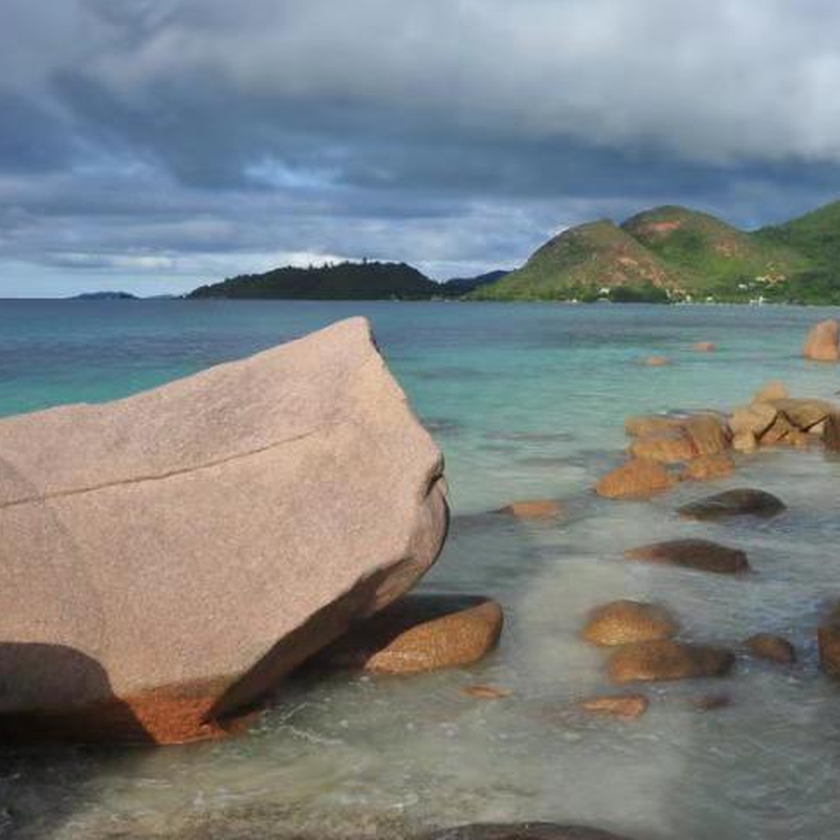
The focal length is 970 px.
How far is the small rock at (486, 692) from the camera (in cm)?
723.0
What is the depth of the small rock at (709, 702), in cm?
701.2
